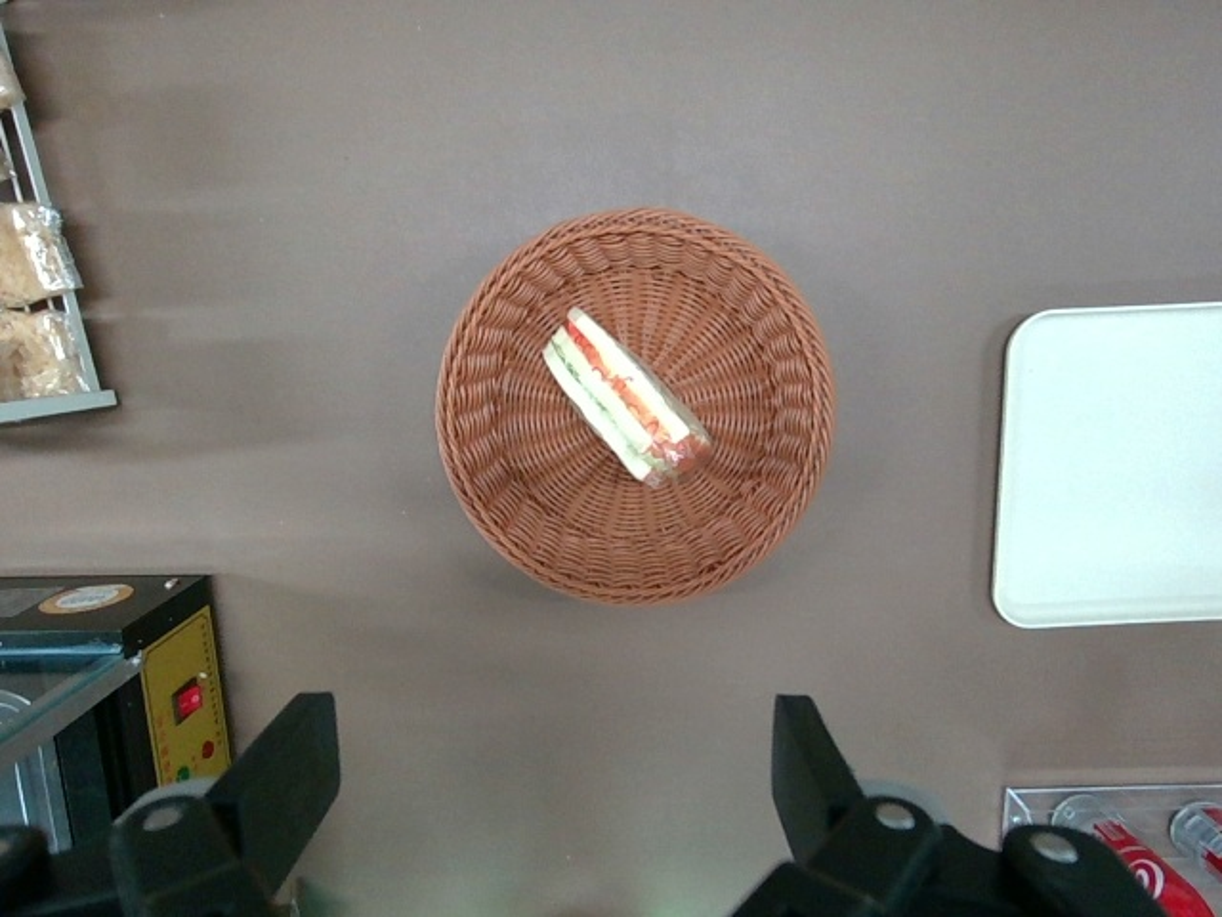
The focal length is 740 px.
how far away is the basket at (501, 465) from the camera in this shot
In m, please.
Somewhere near 0.592 m.
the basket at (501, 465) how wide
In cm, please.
About 29.1 cm, judging by the image.
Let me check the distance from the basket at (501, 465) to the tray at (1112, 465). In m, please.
About 0.498 m.
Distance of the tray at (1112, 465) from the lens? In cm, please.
Roughly 60.3 cm from the viewpoint.
